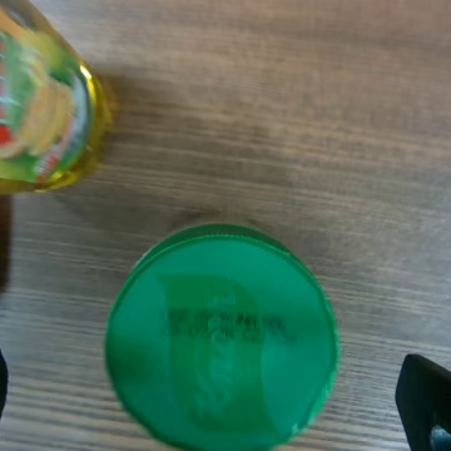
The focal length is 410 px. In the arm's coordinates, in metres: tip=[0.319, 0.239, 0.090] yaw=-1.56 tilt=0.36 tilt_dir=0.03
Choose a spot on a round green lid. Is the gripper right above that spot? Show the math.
Round green lid: pixel (223, 336)
Going straight down, the gripper lands at: (201, 345)
Offset right in the image ≈ 0.006 m
Offset up in the image ≈ 0.002 m
Image right, in the arm's axes = (cos(yaw), sin(yaw)) = (cos(-1.56), sin(-1.56)) = (0.011, -1.000)
Image up, in the arm's axes = (-sin(yaw), cos(yaw)) = (1.000, 0.011)
Move = offset right × image right + offset up × image up = 0.006 × (0.011, -1.000) + 0.002 × (1.000, 0.011) = (0.002, -0.006) m
Goal = tip + move = (0.319, 0.239) + (0.002, -0.006) = (0.321, 0.233) m
Length of the move = √(0.002² + (-0.006)²) = 0.006 m
Lined up (within 0.02 m)? 0.006 < 0.02, so yes
